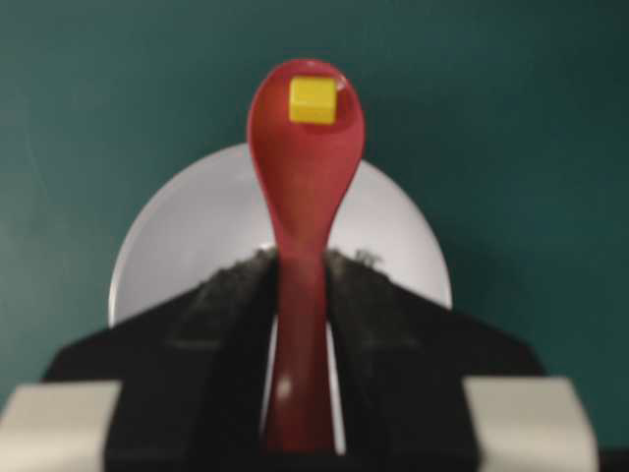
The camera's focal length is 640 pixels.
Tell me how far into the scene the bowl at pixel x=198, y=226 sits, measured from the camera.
The bowl at pixel x=198, y=226 sits about 31.9 cm away.
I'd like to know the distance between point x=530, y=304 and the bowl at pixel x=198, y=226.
The distance is about 18.7 cm.
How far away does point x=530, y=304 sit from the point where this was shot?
The depth is 35.6 cm.
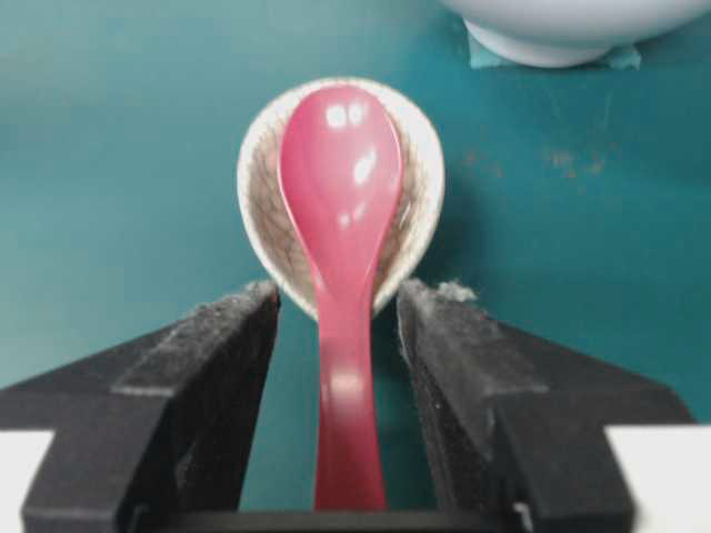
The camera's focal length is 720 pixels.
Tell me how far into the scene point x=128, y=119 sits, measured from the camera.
Point x=128, y=119 sits about 27.1 cm away.
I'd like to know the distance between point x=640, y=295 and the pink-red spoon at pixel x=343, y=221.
The distance is about 9.8 cm.
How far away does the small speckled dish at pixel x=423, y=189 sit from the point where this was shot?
The depth is 22.3 cm.
